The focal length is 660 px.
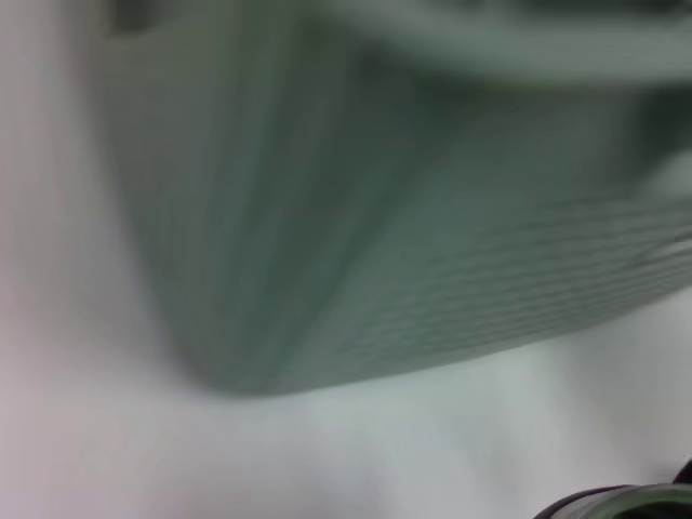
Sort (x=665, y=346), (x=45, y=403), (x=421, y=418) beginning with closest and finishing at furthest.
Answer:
(x=45, y=403), (x=421, y=418), (x=665, y=346)

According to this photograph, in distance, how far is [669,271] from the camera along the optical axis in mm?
238

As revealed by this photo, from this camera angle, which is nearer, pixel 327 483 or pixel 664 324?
pixel 327 483

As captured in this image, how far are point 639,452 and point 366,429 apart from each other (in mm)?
125

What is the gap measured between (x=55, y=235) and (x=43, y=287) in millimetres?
23

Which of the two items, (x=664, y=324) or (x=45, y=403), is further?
(x=664, y=324)

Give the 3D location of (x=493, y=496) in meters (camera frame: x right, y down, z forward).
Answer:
(0.061, 0.092, 0.262)

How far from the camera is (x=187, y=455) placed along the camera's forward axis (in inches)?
9.37

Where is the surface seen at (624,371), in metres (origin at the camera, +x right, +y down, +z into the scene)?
(0.132, 0.050, 0.307)

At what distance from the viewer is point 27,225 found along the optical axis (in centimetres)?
26.1

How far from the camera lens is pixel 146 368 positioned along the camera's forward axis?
24.8cm

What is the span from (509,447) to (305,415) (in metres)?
0.09

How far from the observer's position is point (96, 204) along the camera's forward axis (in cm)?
27.3

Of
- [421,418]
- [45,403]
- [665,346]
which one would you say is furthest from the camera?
[665,346]

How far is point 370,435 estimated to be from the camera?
0.853 ft

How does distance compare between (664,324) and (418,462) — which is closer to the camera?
(418,462)

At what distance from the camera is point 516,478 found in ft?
0.88

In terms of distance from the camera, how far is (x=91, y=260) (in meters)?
0.26

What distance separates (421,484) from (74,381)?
0.14 meters

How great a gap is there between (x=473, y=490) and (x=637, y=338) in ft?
0.39

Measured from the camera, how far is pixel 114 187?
279mm

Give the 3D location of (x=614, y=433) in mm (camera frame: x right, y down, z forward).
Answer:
(121, 74, 291)

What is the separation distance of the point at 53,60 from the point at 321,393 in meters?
0.19
